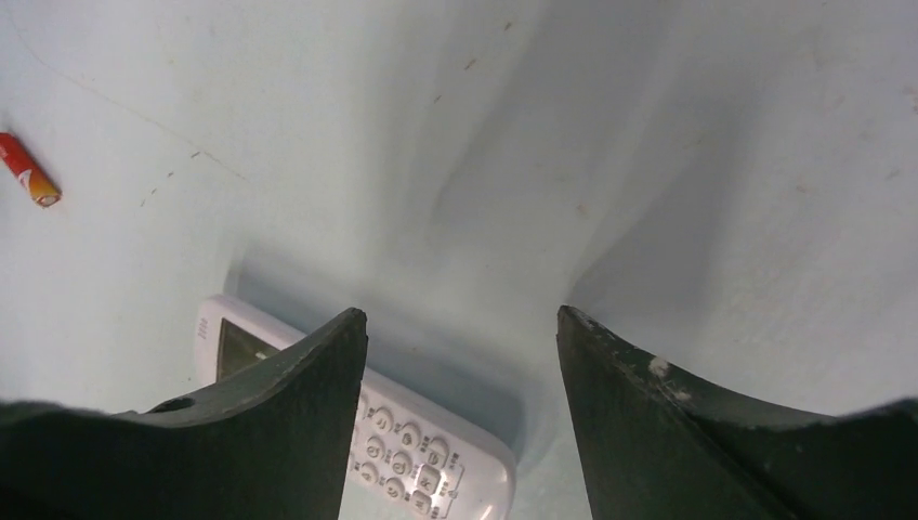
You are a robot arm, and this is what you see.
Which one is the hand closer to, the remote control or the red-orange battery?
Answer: Closer one's the remote control.
